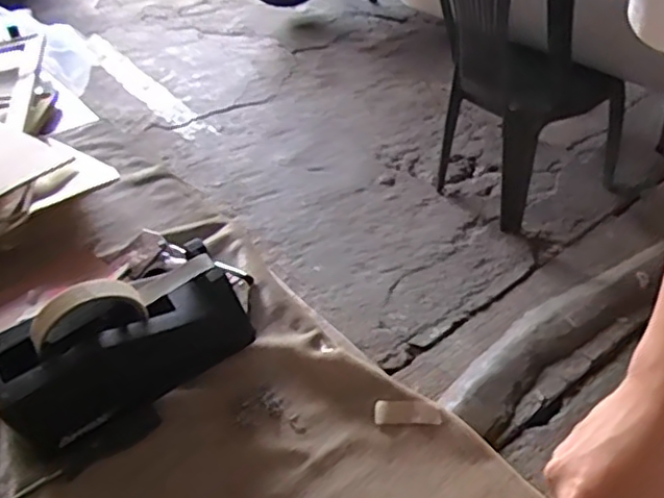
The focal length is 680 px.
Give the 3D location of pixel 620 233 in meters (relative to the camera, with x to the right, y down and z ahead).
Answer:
(0.790, -0.042, 1.848)

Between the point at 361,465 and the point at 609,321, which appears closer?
the point at 361,465

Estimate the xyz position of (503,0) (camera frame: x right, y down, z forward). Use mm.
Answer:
(402, -581, 1570)

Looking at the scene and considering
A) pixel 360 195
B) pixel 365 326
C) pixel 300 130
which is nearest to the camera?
pixel 365 326

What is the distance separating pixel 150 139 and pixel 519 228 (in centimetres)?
137.1

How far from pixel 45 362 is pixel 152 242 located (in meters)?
0.23

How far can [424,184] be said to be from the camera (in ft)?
7.00

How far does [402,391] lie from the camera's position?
1.882 ft

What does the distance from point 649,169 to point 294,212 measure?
1.09 meters

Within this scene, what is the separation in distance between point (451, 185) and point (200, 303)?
1.65 meters

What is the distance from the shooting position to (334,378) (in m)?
0.60

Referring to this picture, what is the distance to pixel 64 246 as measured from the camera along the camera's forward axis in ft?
2.58

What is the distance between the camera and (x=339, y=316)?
172.5 cm

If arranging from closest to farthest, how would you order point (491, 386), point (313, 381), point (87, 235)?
point (313, 381) < point (87, 235) < point (491, 386)

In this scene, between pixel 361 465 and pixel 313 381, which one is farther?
pixel 313 381

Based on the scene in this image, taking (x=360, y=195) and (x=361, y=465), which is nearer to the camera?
(x=361, y=465)

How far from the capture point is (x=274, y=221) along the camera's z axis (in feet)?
6.71

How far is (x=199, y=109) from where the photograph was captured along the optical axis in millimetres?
2629

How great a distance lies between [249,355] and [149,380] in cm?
9.1

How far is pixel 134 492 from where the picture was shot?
52.8 cm

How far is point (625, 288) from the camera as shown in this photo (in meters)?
1.67

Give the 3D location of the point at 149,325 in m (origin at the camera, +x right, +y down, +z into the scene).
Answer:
(-0.149, 0.062, 0.559)

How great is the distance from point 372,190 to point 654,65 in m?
0.88
